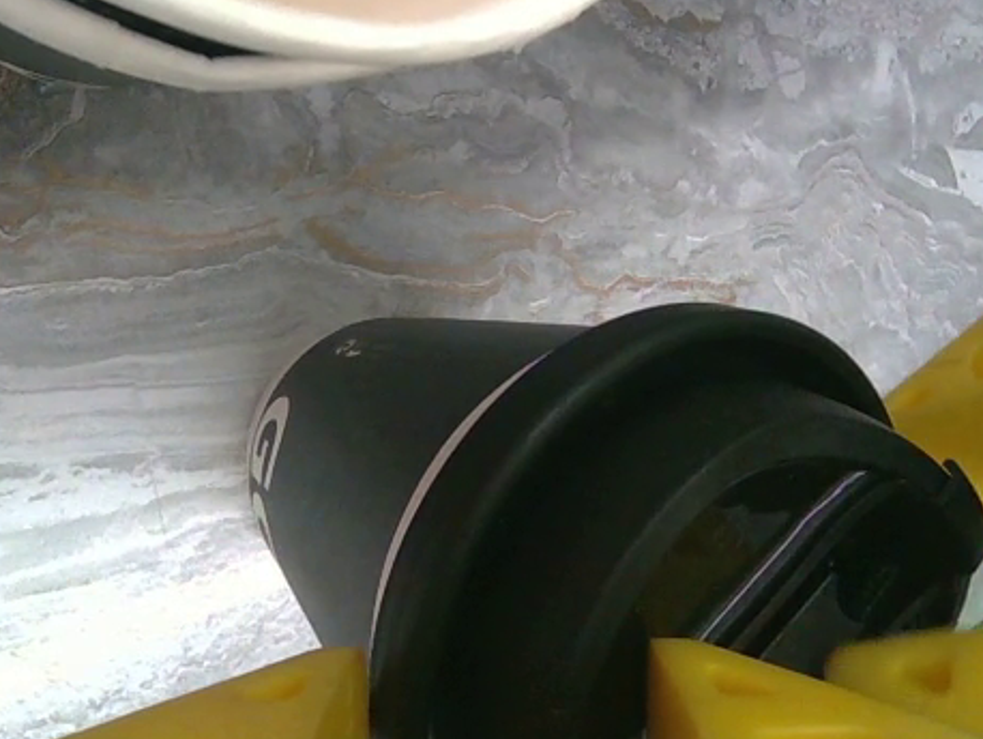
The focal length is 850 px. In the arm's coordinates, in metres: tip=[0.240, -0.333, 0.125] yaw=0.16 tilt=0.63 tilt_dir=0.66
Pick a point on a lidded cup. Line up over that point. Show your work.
Lidded cup: at (350, 480)
Where the gripper would land: (501, 690)
Offset right in the image ≈ -0.001 m
Offset up in the image ≈ 0.014 m
Image right, in the arm's axes = (cos(yaw), sin(yaw)) = (cos(0.16), sin(0.16)) = (0.987, 0.159)
Image up, in the arm's axes = (-sin(yaw), cos(yaw)) = (-0.159, 0.987)
Move = offset right × image right + offset up × image up = -0.001 × (0.987, 0.159) + 0.014 × (-0.159, 0.987) = (-0.003, 0.014) m
Target = tip + move = (0.240, -0.333) + (-0.003, 0.014) = (0.237, -0.319) m
Distance to move = √((-0.003)² + 0.014²) = 0.014 m
Lined up before the move (within 0.02 m)? 0.014 < 0.02, so yes
